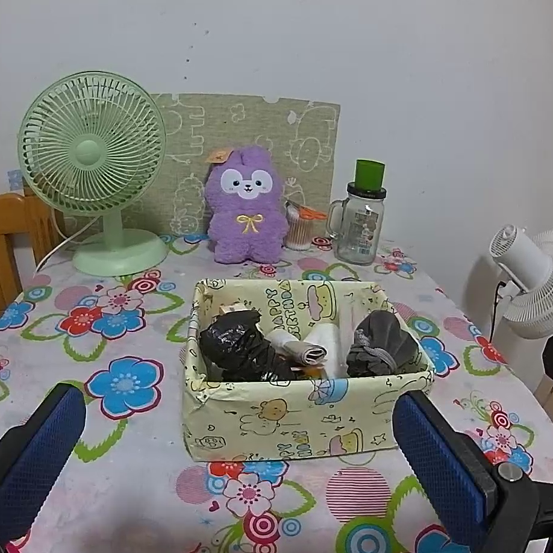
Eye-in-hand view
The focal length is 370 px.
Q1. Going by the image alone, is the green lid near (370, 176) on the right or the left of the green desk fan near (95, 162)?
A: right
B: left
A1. A

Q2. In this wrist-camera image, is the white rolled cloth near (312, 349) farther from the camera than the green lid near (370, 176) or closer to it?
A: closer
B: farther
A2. A

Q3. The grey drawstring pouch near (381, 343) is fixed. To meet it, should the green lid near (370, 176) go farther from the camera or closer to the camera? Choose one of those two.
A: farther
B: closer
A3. B

